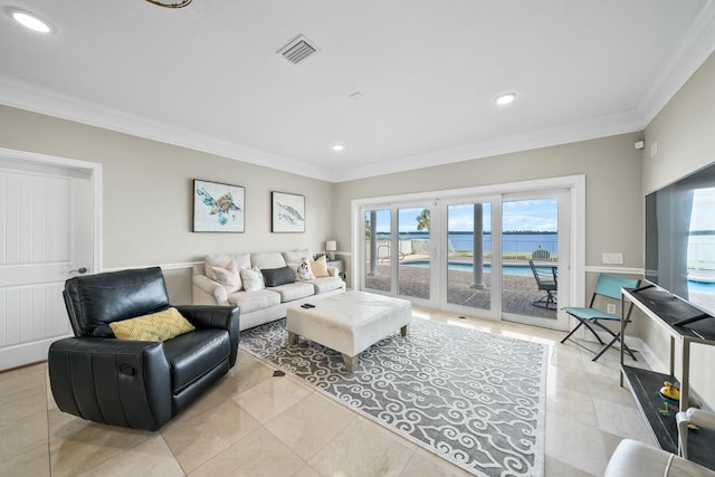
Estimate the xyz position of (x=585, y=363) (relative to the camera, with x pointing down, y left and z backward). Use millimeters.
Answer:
(1282, -2341, -2578)

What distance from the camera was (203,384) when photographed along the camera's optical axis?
78.8 inches

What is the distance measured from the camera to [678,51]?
6.27 feet

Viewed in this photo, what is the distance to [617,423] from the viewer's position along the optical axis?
1761 millimetres

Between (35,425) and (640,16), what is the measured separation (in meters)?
4.94

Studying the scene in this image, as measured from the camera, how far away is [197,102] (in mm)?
2752

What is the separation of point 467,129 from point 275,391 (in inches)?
147

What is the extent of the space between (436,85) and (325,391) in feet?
9.71

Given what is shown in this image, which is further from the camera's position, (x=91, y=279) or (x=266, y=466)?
(x=91, y=279)

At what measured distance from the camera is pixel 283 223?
4879mm

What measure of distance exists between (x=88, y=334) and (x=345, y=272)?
13.7 feet

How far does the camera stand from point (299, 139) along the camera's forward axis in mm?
3809

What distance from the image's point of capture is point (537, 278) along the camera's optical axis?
3.64 meters

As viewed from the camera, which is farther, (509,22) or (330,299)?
(330,299)

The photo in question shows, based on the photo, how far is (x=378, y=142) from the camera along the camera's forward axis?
12.9 ft

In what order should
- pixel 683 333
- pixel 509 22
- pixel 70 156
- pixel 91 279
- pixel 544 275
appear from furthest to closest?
pixel 544 275, pixel 70 156, pixel 91 279, pixel 509 22, pixel 683 333

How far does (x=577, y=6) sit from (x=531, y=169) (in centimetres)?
227

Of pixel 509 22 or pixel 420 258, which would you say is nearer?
pixel 509 22

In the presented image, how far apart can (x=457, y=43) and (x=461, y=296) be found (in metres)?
3.56

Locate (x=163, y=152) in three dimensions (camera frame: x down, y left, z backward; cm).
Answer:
(-116, 262, -340)

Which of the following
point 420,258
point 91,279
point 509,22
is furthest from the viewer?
point 420,258

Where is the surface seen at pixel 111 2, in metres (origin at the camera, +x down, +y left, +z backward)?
(-1.47, 1.53, -1.57)

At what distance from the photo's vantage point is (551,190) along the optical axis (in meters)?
3.49
